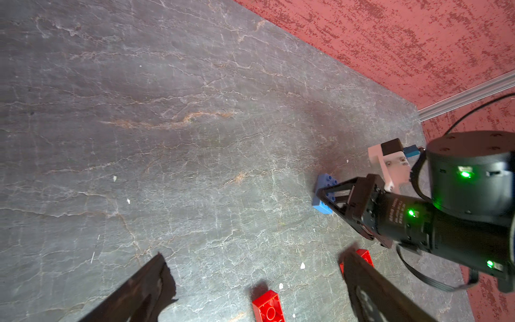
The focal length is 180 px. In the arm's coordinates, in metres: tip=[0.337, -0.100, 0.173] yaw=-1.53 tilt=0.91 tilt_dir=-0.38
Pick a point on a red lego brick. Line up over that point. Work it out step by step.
Red lego brick: pixel (267, 309)
Where the gripper would land: (196, 241)
Error right in the image ≈ 0.091 m
Error up in the image ≈ -0.077 m
Image right, in the arm's axes = (cos(yaw), sin(yaw)) = (cos(-1.53), sin(-1.53)) = (0.041, -0.999)
Image up, in the arm's axes = (-sin(yaw), cos(yaw)) = (0.999, 0.041)
Move = error right × image right + error up × image up = 0.091 × (0.041, -0.999) + (-0.077) × (0.999, 0.041) = (-0.073, -0.094) m
Goal = tip + move = (0.337, -0.100) + (-0.073, -0.094) = (0.264, -0.194) m
Distance to move = √((-0.073)² + (-0.094)²) = 0.119 m
Lined up before the move (within 0.02 m)? 0.119 ≥ 0.02, so no
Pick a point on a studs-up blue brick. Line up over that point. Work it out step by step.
Studs-up blue brick: pixel (326, 180)
Where the gripper would land: (196, 241)
Error right in the image ≈ 0.229 m
Error up in the image ≈ 0.094 m
Image right, in the arm's axes = (cos(yaw), sin(yaw)) = (cos(-1.53), sin(-1.53)) = (0.041, -0.999)
Image up, in the arm's axes = (-sin(yaw), cos(yaw)) = (0.999, 0.041)
Move = error right × image right + error up × image up = 0.229 × (0.041, -0.999) + 0.094 × (0.999, 0.041) = (0.103, -0.225) m
Goal = tip + move = (0.337, -0.100) + (0.103, -0.225) = (0.440, -0.325) m
Distance to move = √(0.103² + (-0.225)²) = 0.247 m
Lined up before the move (within 0.02 m)? 0.247 ≥ 0.02, so no
